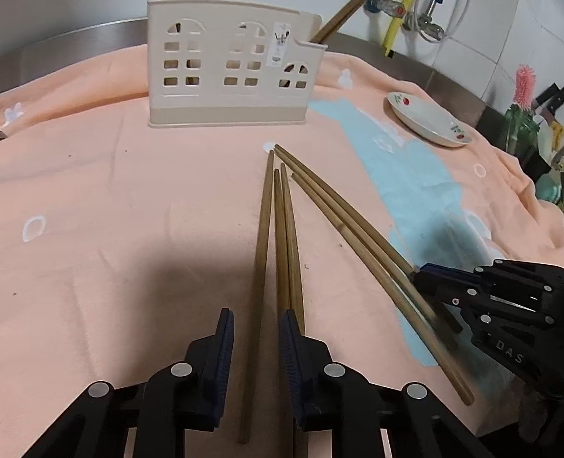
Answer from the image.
**From the camera's point of view, is point (152, 205) more than 8 cm away?**
Yep

**Point (238, 413) — depth?**
Approx. 11.0 cm

**What's the depth of point (220, 273) in this frame?**
Approx. 16.1 cm

**Kindly provide the distance between point (208, 396) and point (58, 240).**
Approx. 16.1 cm

**How far do you reckon point (238, 413) is from point (399, 360)?**
Approx. 10.4 cm

**Relative to the camera, is point (58, 240) farther off than point (315, 27)?**
Nope

